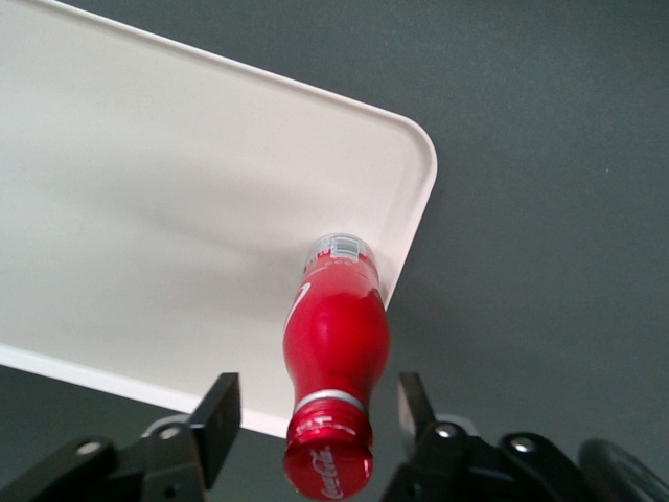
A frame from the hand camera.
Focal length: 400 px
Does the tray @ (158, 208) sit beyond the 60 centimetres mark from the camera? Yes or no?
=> No.
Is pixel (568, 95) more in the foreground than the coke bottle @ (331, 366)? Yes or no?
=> No.
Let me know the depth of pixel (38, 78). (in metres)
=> Around 0.259 metres.
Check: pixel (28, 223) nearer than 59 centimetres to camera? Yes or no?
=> Yes.
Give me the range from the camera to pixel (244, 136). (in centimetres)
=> Approximately 27.1 centimetres.
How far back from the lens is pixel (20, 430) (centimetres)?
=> Roughly 33.8 centimetres from the viewpoint.
